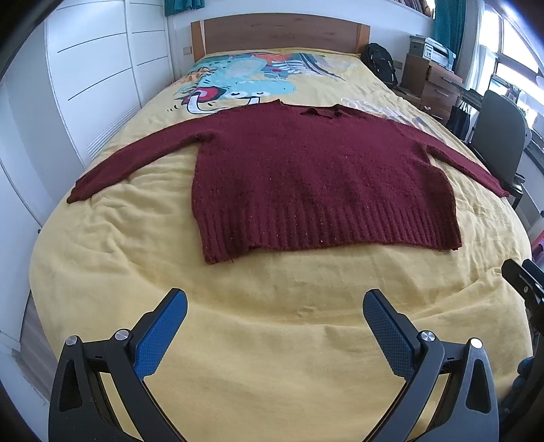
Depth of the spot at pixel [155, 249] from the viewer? 23.4 centimeters
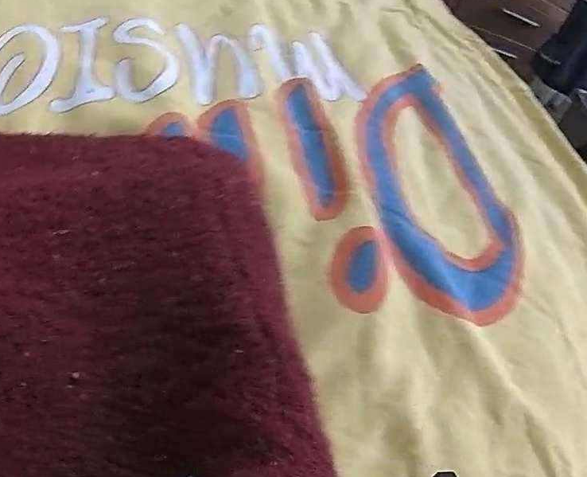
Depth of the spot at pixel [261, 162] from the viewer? 30.2 centimeters
